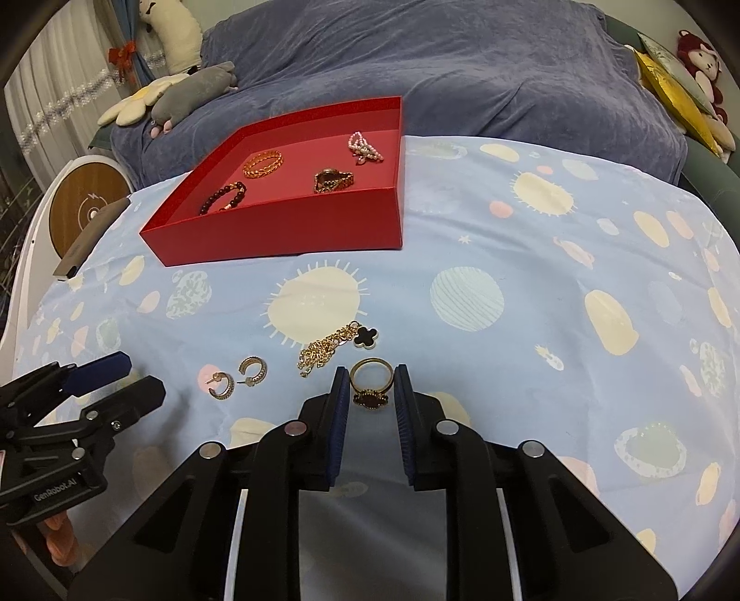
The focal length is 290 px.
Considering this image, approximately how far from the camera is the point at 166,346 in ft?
0.581

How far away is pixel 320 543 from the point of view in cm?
9.6

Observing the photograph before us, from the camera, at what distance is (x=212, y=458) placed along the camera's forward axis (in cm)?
6.1

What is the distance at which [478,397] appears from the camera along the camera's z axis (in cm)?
13.1

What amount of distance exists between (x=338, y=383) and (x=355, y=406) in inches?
1.48

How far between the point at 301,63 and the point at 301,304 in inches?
47.31

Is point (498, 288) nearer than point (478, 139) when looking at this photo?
Yes

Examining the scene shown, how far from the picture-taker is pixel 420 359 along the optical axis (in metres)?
0.149

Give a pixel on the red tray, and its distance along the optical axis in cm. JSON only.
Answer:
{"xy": [286, 231], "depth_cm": 19.0}

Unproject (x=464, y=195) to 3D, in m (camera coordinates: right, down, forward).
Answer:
(0.081, -0.090, 0.224)

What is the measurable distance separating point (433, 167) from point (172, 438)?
12.49 inches

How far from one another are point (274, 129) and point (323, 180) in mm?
188

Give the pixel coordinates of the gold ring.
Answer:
(372, 382)

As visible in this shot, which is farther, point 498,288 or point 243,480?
point 498,288

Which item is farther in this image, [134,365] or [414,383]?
[134,365]

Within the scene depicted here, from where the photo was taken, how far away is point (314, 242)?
0.648ft

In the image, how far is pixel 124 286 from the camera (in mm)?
234

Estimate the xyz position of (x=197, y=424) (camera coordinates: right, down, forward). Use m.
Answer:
(-0.106, 0.076, 0.139)

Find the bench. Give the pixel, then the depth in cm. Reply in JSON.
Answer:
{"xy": [532, 333], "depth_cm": 14.5}

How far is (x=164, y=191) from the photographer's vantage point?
363 mm
